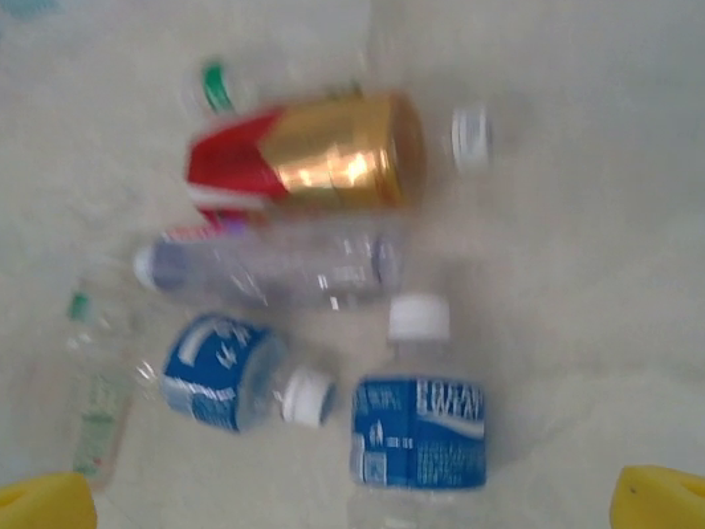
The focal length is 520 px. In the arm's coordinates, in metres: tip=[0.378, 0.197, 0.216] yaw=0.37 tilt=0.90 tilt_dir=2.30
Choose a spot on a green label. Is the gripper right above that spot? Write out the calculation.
Green label: pixel (217, 96)
Where the gripper would land: (507, 494)
Offset right in the image ≈ -0.155 m
Offset up in the image ≈ 0.261 m
Image right, in the arm's axes = (cos(yaw), sin(yaw)) = (cos(0.37), sin(0.37)) = (0.932, 0.362)
Image up, in the arm's axes = (-sin(yaw), cos(yaw)) = (-0.362, 0.932)
Move = offset right * image right + offset up * image up = -0.155 * (0.932, 0.362) + 0.261 * (-0.362, 0.932) = (-0.239, 0.187) m
Goal = tip + move = (0.378, 0.197) + (-0.239, 0.187) = (0.139, 0.384) m
Distance to move = sqrt((-0.239)^2 + 0.187^2) = 0.303 m
Lined up (within 0.02 m)? 0.303 >= 0.02, so no
